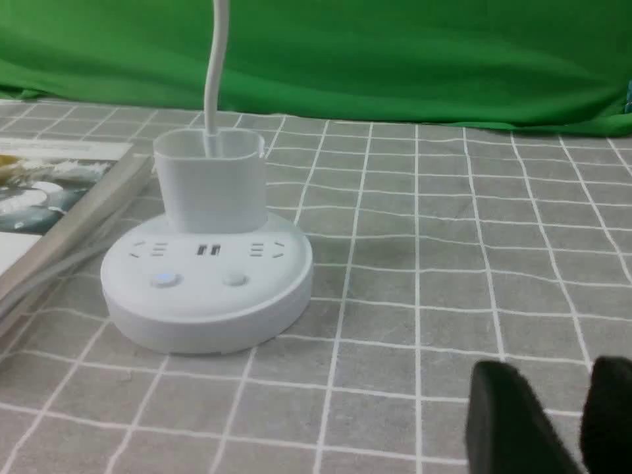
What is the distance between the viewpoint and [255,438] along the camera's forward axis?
303mm

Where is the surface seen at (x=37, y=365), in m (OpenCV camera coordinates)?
(-0.158, 0.073, 0.345)

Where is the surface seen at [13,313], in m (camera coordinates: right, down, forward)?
(-0.186, 0.047, 0.374)

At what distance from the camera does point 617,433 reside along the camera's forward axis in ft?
0.281

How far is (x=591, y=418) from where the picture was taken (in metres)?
0.102

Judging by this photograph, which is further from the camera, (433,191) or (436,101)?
(436,101)

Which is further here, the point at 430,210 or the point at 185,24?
the point at 185,24

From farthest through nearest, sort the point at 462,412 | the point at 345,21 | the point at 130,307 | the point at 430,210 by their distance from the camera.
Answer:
the point at 345,21 > the point at 430,210 > the point at 130,307 > the point at 462,412

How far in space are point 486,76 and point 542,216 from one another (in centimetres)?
21.1

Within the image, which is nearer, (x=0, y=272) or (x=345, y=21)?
(x=0, y=272)

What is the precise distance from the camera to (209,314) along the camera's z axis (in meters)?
0.343

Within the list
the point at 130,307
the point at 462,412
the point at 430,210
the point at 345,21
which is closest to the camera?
the point at 462,412

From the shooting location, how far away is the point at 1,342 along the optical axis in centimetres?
36.2

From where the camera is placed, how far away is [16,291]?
369mm

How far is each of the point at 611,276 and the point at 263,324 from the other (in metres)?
0.251

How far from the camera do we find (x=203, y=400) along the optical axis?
0.325 metres

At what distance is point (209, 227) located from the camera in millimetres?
407

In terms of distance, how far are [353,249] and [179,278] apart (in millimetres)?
139

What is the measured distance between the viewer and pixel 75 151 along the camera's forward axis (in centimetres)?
49.7

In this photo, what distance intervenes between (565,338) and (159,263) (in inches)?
10.14

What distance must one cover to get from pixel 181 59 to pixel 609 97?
1.519 feet

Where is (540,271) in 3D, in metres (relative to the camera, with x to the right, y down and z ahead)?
(0.161, 0.025, 0.424)

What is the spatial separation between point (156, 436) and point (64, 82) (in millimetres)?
520
